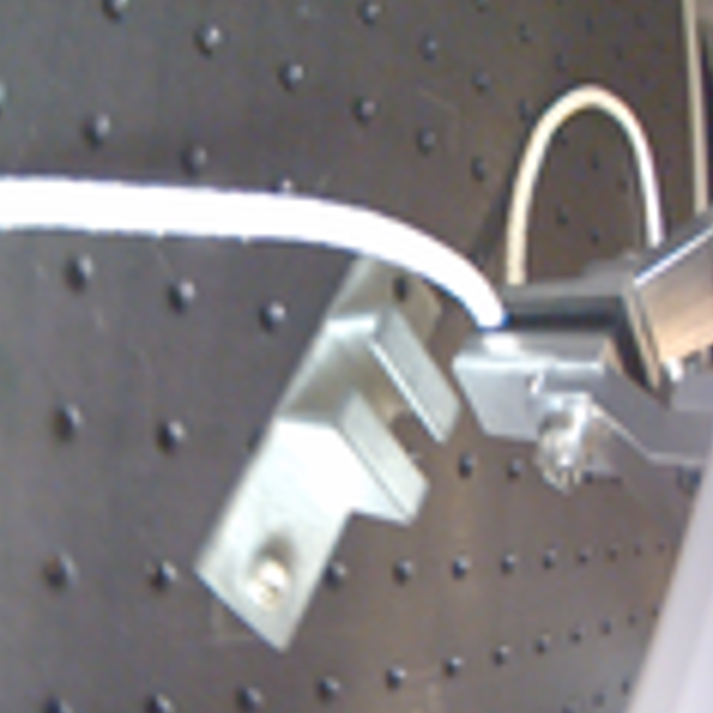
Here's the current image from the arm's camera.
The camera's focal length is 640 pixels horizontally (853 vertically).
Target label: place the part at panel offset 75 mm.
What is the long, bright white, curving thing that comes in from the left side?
It looks like a thick white cable or tube.
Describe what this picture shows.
A silvery metal bracket is fixed to a dark panel dotted with rows of holes, with a white cable running above it to a metal fitting on the right.
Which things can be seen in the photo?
A dark panel with rows of holes, a metal bracket, a thick white cable, a thin looped cable and a metal fitting with a screw.
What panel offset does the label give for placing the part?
The label gives a panel offset of 75 mm.
Range to the metal clip at (x=341, y=462) (mm)?
149 mm.
In this picture, how far from the camera is the spot at pixel (x=528, y=589) (mm)?
222 mm.
